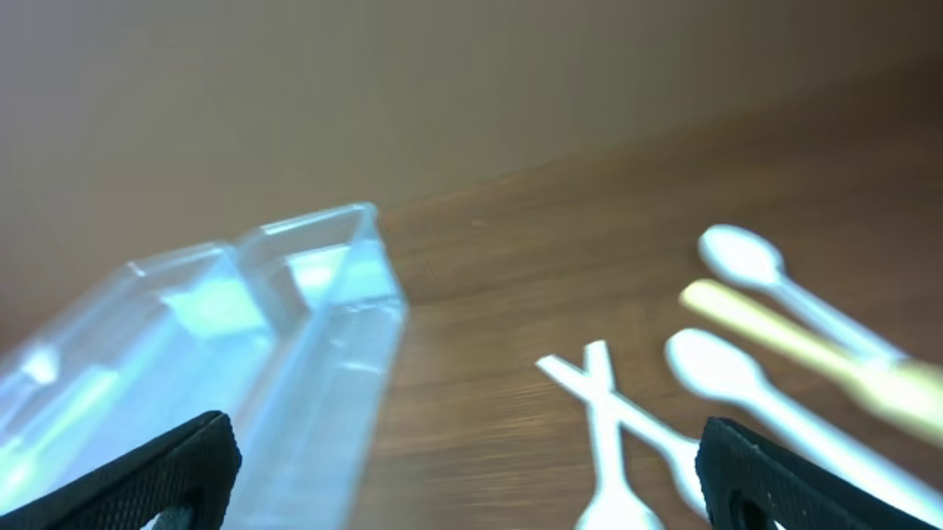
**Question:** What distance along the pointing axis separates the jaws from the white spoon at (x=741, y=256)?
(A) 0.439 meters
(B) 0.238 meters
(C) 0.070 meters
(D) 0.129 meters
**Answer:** B

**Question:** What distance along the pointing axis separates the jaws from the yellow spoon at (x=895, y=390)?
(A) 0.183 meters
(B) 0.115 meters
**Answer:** B

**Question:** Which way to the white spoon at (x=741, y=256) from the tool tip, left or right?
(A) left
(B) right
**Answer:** B

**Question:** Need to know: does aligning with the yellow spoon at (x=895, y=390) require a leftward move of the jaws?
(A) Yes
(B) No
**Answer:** B

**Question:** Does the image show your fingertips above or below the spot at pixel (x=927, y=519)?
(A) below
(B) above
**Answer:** B

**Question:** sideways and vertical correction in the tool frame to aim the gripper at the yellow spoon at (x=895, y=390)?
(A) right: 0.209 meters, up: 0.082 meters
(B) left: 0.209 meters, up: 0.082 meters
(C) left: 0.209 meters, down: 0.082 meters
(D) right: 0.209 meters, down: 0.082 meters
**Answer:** D

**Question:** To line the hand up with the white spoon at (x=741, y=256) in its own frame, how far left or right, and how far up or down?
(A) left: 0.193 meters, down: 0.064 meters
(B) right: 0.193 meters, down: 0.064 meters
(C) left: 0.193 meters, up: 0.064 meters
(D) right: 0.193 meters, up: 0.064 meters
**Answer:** B

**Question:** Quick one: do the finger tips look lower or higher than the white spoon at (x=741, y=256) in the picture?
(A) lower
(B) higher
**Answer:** A

